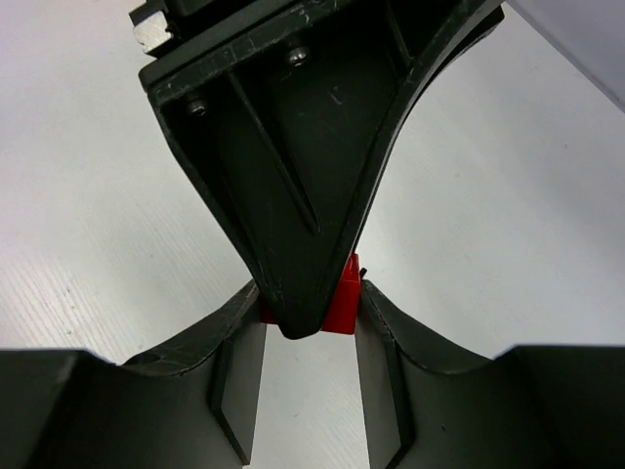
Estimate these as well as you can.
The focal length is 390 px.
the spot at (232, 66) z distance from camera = 0.090 m
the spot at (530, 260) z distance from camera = 0.361 m
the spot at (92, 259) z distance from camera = 0.334 m
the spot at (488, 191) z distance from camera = 0.381 m
